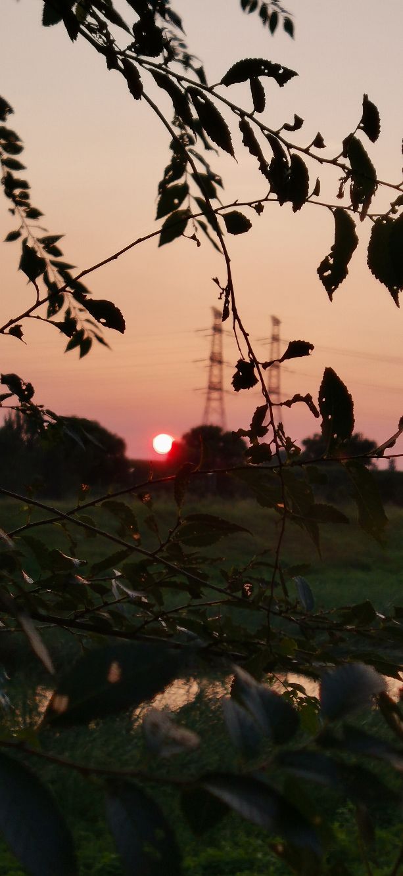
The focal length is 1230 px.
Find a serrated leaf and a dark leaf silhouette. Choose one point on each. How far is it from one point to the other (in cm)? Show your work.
Serrated leaf: at (112, 683), depth: about 50.0 cm
Dark leaf silhouette: at (262, 807), depth: about 45.7 cm
Offset across the image: about 7.0 cm
Depth offset = 50.0 - 45.7 = 4.3 cm
Distance = sqrt(offset across the image^2 + depth offset^2) = sqrt(7.0^2 + 4.3^2) = 8.2 cm
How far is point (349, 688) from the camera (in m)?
0.54
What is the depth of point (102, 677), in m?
0.50
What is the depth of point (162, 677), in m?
0.49
